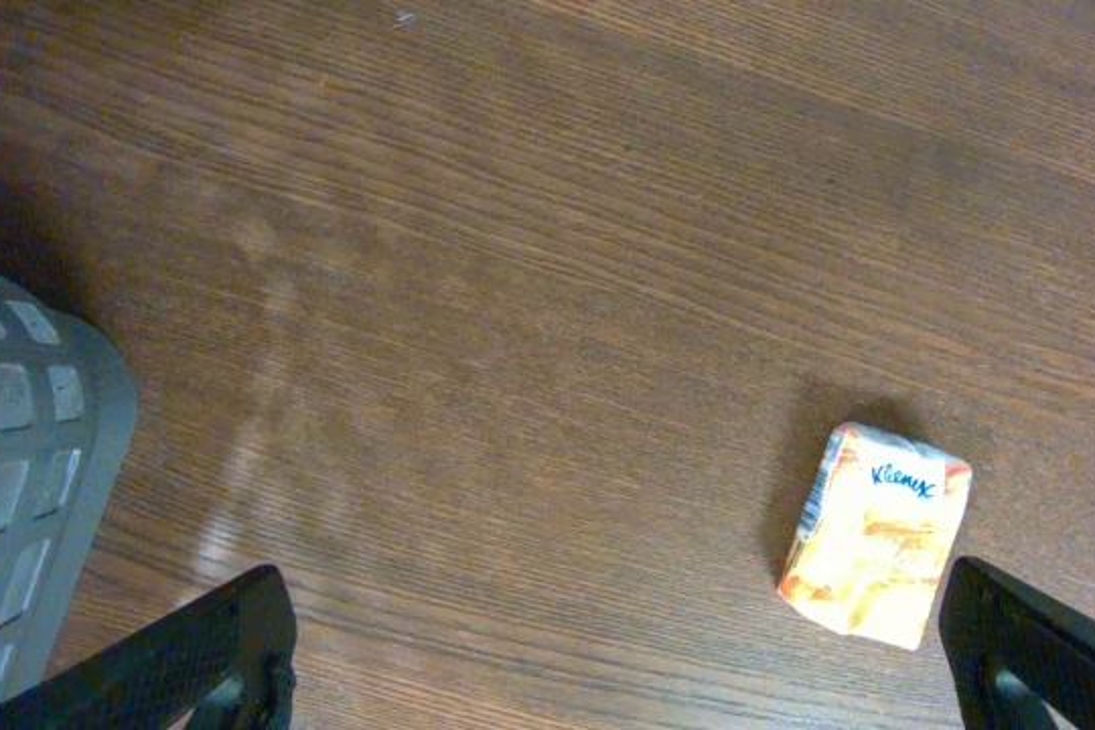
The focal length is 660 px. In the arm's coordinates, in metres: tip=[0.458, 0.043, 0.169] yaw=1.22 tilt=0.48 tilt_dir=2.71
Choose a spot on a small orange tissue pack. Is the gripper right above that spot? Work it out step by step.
Small orange tissue pack: at (889, 497)
Spot straight below the gripper: (599, 458)
Offset right in the picture: about 0.109 m
Offset up in the picture: about -0.011 m
Picture right, in the arm's axes = (cos(yaw), sin(yaw)) = (cos(1.22), sin(1.22)) = (0.344, 0.939)
Picture up, in the arm's axes = (-sin(yaw), cos(yaw)) = (-0.939, 0.344)
Move = offset right * picture right + offset up * picture up = 0.109 * (0.344, 0.939) + (-0.011) * (-0.939, 0.344) = (0.048, 0.099) m
New position = tip + move = (0.458, 0.043) + (0.048, 0.099) = (0.506, 0.142) m
Distance to move = sqrt(0.048^2 + 0.099^2) = 0.110 m
Lined up (within 0.02 m)? 0.110 >= 0.02, so no
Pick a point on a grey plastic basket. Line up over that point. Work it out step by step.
Grey plastic basket: at (55, 402)
Spot straight below the gripper: (599, 458)
Offset right in the picture: about -0.171 m
Offset up in the picture: about 0.023 m
Picture right, in the arm's axes = (cos(yaw), sin(yaw)) = (cos(1.22), sin(1.22)) = (0.344, 0.939)
Picture up, in the arm's axes = (-sin(yaw), cos(yaw)) = (-0.939, 0.344)
Move = offset right * picture right + offset up * picture up = -0.171 * (0.344, 0.939) + 0.023 * (-0.939, 0.344) = (-0.080, -0.153) m
New position = tip + move = (0.458, 0.043) + (-0.080, -0.153) = (0.378, -0.110) m
Distance to move = sqrt((-0.080)^2 + (-0.153)^2) = 0.173 m
Lined up before moving (within 0.02 m)? 0.173 >= 0.02, so no
